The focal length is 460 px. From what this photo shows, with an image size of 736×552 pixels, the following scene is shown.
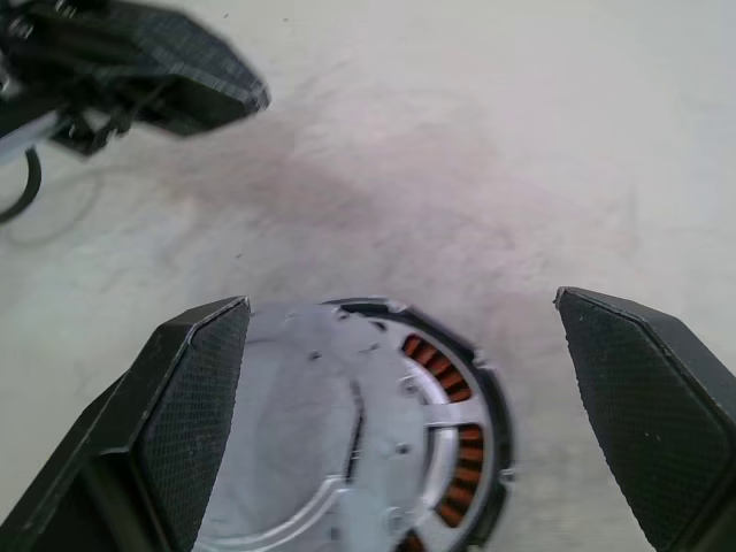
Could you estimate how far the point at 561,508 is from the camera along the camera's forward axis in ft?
0.314

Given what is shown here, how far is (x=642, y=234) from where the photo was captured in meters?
0.173

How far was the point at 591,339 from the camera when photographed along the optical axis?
0.286ft

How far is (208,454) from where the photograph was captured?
0.073 m

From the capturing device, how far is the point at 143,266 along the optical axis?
0.186m

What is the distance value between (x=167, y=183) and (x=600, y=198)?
0.197m

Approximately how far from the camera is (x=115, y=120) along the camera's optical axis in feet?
0.505

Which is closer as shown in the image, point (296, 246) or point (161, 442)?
point (161, 442)

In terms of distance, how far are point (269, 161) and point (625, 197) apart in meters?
0.160

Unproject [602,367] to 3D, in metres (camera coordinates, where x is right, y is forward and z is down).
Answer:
(0.045, 0.083, 0.017)

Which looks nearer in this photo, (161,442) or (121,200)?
(161,442)

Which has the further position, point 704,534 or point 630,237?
point 630,237

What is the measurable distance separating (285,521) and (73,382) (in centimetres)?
10.8

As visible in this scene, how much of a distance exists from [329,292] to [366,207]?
0.046 metres

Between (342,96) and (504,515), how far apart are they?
21.7 cm

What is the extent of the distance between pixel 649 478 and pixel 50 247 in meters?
0.231

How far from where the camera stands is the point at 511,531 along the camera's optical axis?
0.099 m

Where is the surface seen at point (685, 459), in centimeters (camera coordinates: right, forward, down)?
(4.5, 6.2, 2.5)

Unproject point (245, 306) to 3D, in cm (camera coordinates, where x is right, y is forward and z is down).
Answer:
(-2.6, 10.2, 0.7)

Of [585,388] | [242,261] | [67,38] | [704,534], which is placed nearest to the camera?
[704,534]

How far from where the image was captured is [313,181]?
0.689ft

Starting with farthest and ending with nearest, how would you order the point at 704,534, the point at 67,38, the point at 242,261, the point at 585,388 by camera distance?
the point at 242,261, the point at 67,38, the point at 585,388, the point at 704,534

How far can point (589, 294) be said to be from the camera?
3.61 inches
